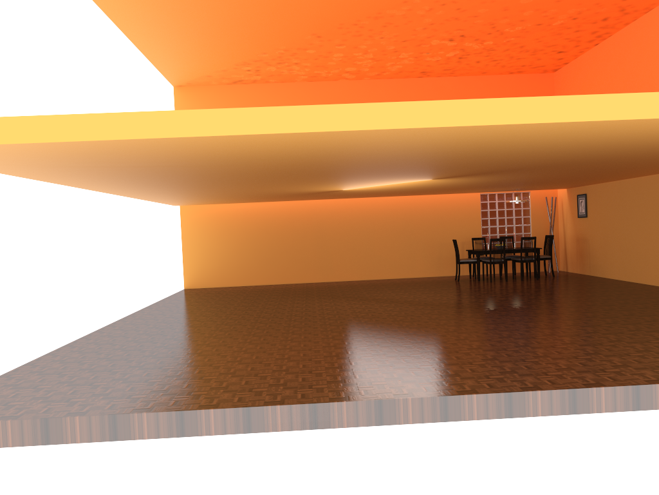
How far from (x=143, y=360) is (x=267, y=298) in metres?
4.50

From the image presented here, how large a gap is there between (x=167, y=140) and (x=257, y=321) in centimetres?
379

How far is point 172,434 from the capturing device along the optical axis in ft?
11.8

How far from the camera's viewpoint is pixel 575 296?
26.6ft

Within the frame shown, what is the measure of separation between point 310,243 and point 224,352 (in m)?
6.80

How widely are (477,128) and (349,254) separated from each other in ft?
27.5

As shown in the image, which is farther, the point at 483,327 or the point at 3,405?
the point at 483,327

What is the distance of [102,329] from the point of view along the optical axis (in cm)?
702

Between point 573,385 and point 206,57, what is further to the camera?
point 206,57

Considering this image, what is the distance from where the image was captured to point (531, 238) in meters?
10.5

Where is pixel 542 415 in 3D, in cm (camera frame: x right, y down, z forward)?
(138, 108, 369)

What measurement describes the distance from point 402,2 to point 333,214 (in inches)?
196

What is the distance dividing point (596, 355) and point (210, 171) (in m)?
3.77

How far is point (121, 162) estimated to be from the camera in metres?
4.61

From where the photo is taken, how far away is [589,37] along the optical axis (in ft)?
32.3

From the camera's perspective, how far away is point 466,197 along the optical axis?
12.1m

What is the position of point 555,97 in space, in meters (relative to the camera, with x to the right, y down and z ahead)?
(1.44, -0.96, 3.63)

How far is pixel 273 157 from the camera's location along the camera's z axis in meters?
4.72

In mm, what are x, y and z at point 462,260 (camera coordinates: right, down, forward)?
(2542, 240, 10916)

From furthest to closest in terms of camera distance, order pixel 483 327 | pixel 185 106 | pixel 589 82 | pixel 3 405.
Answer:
pixel 185 106
pixel 589 82
pixel 483 327
pixel 3 405

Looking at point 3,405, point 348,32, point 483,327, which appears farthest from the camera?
point 348,32

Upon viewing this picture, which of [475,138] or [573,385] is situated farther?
[475,138]

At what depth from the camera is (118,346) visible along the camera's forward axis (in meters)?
5.87
